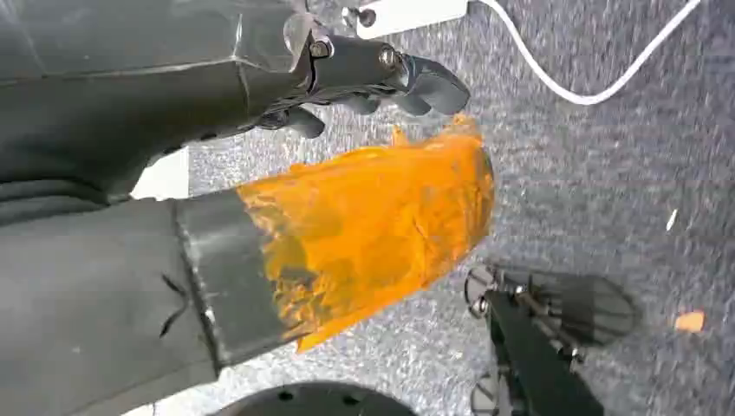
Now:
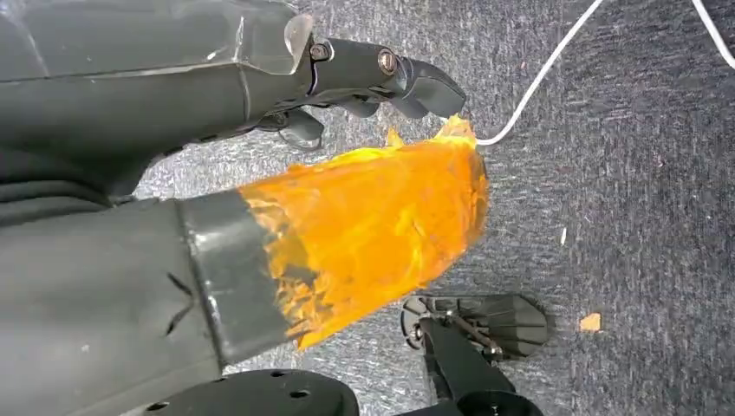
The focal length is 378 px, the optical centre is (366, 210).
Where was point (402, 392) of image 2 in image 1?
[459, 355]
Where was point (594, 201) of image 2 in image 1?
[722, 181]
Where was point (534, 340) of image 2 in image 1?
[613, 329]
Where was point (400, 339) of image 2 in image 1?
[461, 305]
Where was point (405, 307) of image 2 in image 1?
[470, 274]
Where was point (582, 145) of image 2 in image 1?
[719, 109]
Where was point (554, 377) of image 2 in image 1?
[632, 370]
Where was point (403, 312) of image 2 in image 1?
[467, 280]
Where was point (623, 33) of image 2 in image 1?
out of view
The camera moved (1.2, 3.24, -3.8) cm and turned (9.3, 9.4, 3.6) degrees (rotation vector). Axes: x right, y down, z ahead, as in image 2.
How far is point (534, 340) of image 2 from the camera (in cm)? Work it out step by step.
Same point in image 1: (613, 329)
Lens distortion: small
Corrected for the turn = (613, 329) rotated by (-9.3, -9.4, -3.6) degrees = (552, 372)
Parallax in y = 372 − 340 = 32 px
Pixels from centre = 372 − 210 = 162 px
Depth = (focal length × move down − pixels from centre × move ahead) / parallax = (378 × 3.24 − 162 × (-3.8)) / 32 = (1224.72 − (-615.6)) / 32 = 1840.32 / 32 = 57.5 cm
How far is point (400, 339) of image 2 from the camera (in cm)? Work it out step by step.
Same point in image 1: (461, 305)
Lens distortion: small
Corrected for the turn = (461, 305) rotated by (-9.3, -9.4, -3.6) degrees = (408, 365)
Parallax in y = 365 − 339 = 26 px
Pixels from centre = 365 − 210 = 155 px
Depth = (focal length × move down − pixels from centre × move ahead) / parallax = (378 × 3.24 − 155 × (-3.8)) / 26 = (1224.72 − (-589)) / 26 = 1813.72 / 26 = 69.8 cm
